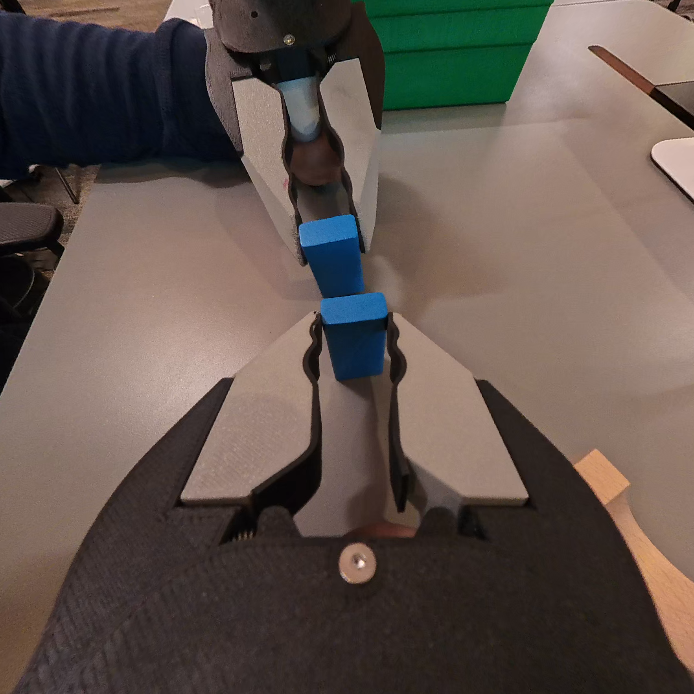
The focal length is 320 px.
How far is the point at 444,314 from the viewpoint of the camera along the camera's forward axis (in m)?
0.210

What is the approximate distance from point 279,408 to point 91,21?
452.5cm

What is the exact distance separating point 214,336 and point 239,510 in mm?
168

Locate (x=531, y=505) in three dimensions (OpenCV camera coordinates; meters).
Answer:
(0.036, 0.031, 0.061)

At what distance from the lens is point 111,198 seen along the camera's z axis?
291mm

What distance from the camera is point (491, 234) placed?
0.806 ft

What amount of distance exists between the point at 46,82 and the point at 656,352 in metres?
0.478

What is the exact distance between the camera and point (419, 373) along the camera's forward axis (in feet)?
0.315

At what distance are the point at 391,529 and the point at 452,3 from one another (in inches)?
15.89

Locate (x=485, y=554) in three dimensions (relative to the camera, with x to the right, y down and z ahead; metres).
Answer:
(0.022, 0.034, 0.050)

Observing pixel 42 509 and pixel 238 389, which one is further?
pixel 42 509

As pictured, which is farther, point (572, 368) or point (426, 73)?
point (426, 73)

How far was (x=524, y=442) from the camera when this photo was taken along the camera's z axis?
74 mm

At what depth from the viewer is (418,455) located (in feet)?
0.232

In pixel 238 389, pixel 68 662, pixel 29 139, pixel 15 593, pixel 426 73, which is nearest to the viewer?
pixel 68 662

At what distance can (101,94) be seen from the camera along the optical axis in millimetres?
262

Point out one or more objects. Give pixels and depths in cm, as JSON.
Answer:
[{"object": "green plastic bin", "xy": [448, 37], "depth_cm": 28.9}]

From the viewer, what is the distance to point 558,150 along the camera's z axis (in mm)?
296
